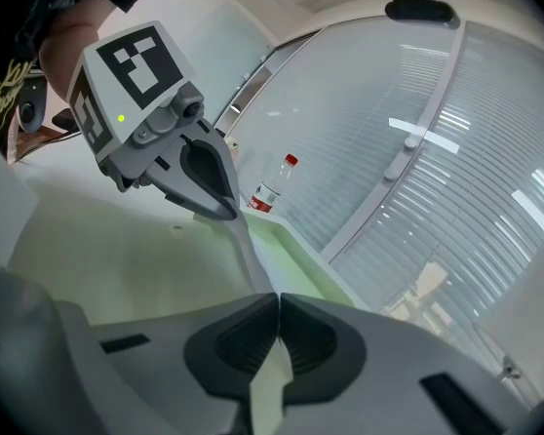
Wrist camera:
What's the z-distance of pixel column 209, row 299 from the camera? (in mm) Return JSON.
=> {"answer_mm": 156}
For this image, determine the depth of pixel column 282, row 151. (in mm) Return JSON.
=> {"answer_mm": 562}
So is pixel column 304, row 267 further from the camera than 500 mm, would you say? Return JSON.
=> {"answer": false}
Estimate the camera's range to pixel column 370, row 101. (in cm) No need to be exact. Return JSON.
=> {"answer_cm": 35}
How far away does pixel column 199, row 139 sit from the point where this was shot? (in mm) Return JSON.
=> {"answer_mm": 133}
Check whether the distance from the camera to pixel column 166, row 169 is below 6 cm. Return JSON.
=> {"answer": false}
